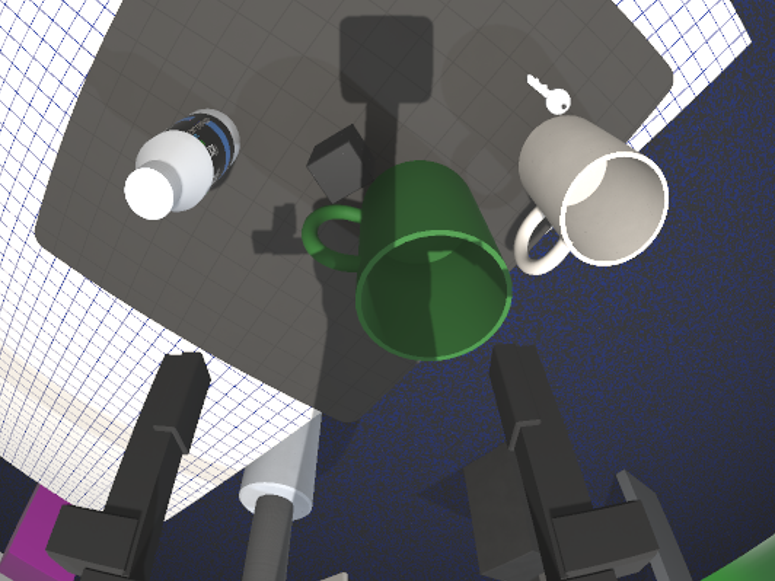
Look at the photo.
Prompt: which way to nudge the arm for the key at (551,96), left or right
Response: Right

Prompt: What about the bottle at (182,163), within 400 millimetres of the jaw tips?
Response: Yes

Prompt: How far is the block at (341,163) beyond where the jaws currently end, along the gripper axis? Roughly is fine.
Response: 179 millimetres

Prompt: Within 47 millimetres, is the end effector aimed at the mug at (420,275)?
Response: No

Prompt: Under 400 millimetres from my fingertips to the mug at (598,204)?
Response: Yes

